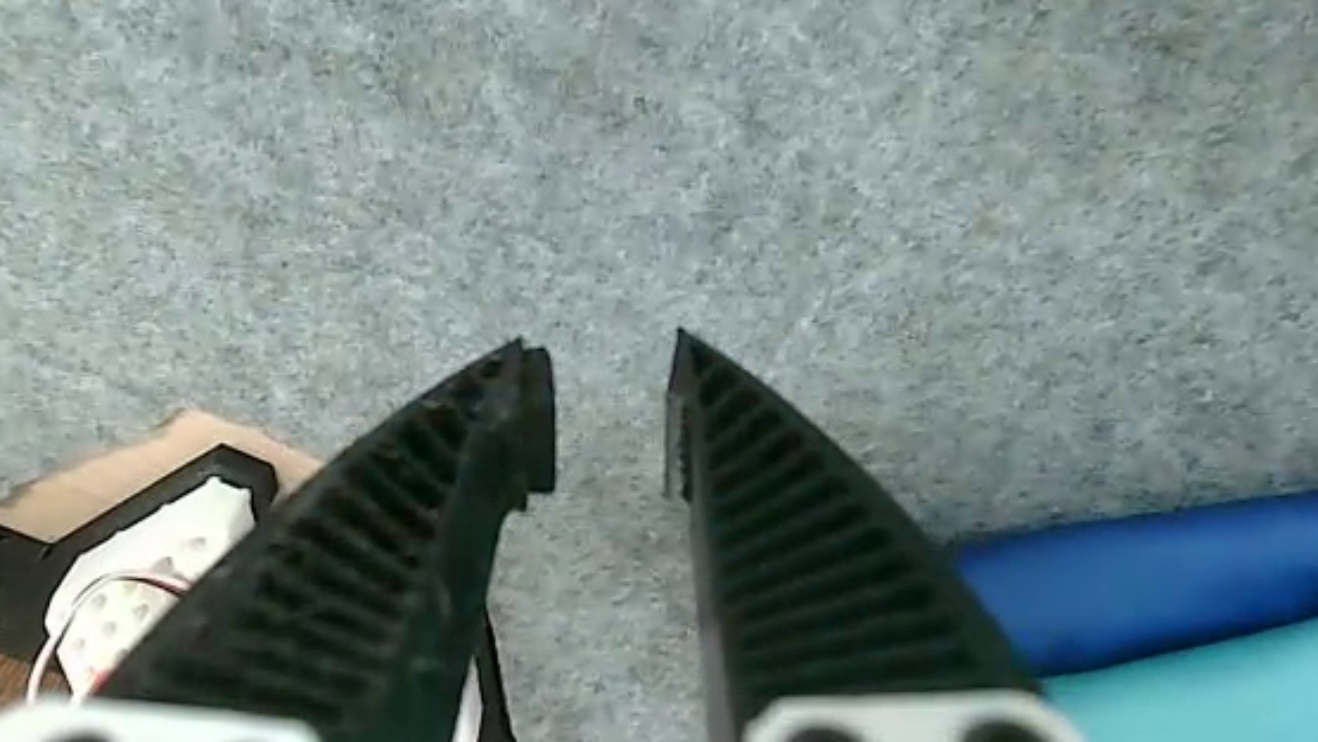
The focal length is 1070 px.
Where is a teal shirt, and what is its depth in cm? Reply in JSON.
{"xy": [1233, 702], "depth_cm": 22.9}
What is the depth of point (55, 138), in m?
0.218
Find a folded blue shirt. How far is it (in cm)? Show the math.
Position in the image: (1165, 572)
Edge pixels: (1152, 516), (1171, 650)
Apparent span = √((1171 − 1152)² + (650 − 516)²) = 135 px
True span ≈ 3.0 cm
Distance = focal length × true span ÷ apparent span = 1070 × 3.0 ÷ 135 = 23.8 cm
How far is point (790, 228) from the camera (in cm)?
21.8
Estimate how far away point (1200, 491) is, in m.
0.242
